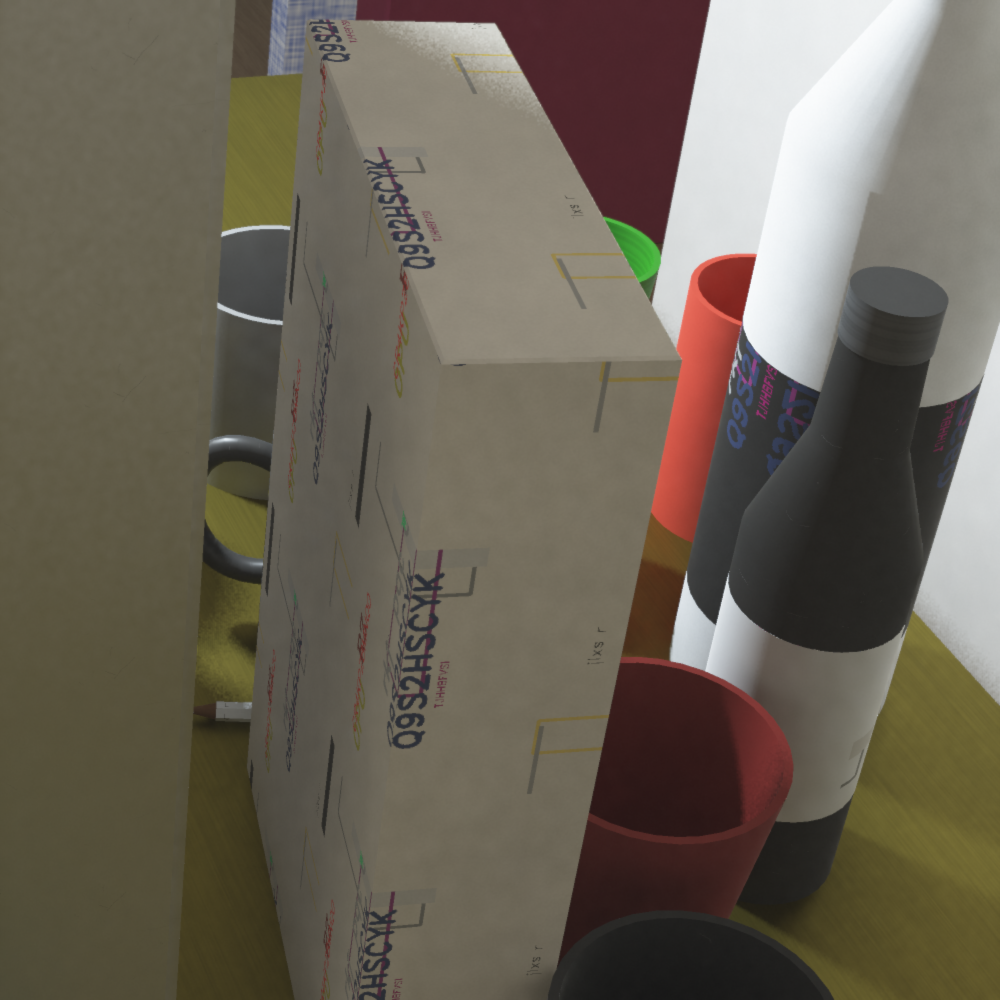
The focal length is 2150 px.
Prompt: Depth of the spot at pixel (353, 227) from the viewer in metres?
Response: Approximately 0.558 m

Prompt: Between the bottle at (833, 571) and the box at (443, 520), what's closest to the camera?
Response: The box

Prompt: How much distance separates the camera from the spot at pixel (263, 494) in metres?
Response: Approximately 0.911 m

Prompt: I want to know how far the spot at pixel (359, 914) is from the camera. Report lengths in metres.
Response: Approximately 0.582 m

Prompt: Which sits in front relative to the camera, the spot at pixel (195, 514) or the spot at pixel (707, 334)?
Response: The spot at pixel (195, 514)

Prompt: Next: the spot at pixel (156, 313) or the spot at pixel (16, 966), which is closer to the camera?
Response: The spot at pixel (156, 313)

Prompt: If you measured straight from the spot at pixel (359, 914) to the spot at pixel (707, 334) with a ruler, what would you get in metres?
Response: Approximately 0.366 m

